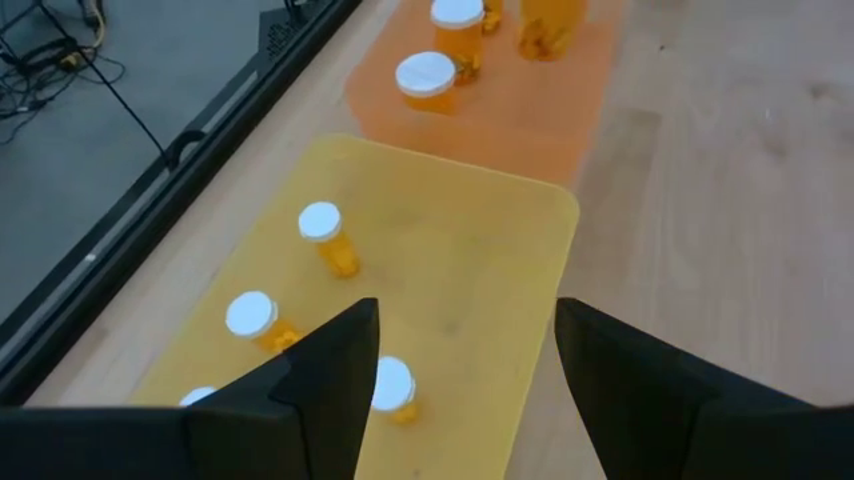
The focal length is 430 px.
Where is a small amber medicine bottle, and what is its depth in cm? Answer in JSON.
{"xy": [254, 322], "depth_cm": 23.6}
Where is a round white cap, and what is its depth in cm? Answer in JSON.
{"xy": [424, 74], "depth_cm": 32.3}
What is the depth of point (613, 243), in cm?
31.0
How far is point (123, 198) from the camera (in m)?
1.532
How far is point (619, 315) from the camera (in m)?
0.281
